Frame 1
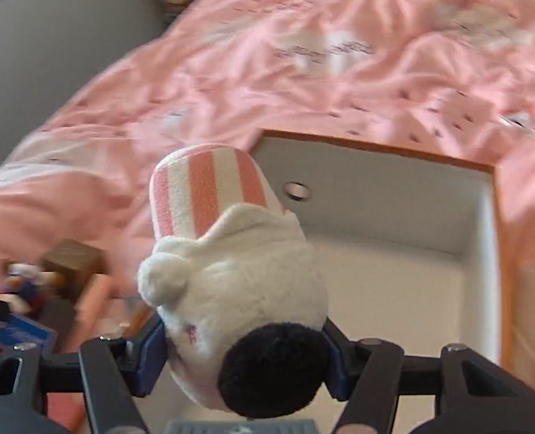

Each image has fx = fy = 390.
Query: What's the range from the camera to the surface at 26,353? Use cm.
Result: 7.5
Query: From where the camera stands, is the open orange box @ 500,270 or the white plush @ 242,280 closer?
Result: white plush
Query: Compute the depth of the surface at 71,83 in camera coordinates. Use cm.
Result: 166.0
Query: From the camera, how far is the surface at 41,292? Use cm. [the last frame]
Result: 35.9
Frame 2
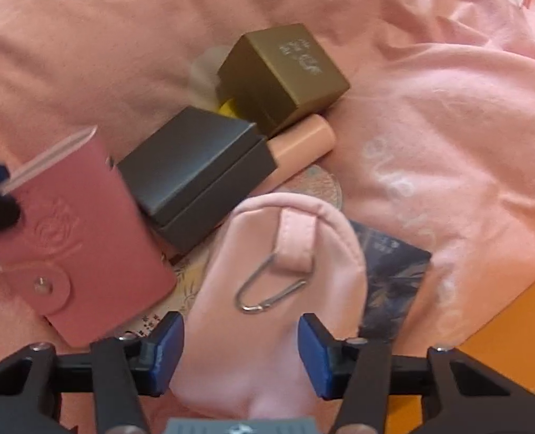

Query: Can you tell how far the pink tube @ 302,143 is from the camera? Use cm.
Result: 24.4
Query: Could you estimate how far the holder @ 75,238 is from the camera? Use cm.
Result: 16.2
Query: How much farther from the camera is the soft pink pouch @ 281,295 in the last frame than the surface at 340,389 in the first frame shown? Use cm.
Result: 6.7
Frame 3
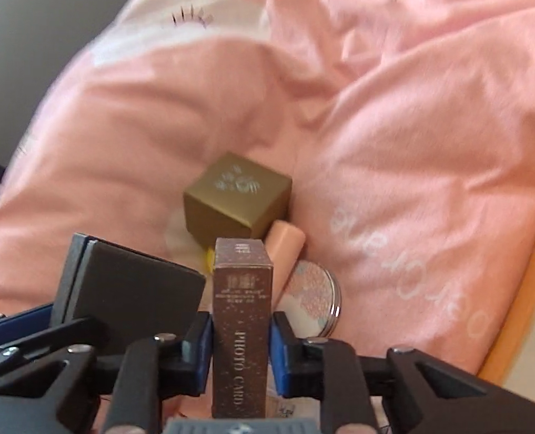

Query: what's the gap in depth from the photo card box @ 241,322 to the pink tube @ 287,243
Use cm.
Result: 15.2
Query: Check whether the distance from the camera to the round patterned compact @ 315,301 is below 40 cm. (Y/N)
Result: Y.
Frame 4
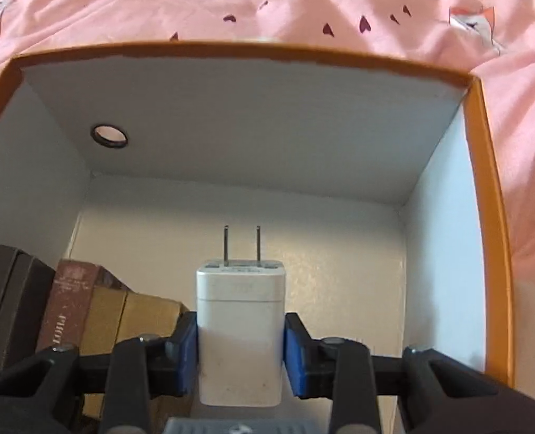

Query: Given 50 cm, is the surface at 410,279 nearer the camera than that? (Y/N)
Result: Y.
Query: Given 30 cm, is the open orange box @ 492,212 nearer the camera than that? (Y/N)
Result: Y.
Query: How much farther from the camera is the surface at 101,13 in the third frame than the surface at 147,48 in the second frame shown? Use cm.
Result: 100.0
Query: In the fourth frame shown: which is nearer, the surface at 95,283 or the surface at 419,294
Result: surface at 95,283
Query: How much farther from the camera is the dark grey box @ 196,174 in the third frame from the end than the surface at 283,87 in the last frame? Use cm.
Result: 2.7
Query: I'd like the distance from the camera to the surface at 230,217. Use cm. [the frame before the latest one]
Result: 25.9
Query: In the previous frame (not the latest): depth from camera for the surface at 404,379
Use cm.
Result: 7.4
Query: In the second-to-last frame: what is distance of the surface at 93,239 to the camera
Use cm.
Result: 16.9
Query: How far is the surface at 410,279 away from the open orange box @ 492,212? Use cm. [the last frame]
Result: 9.8
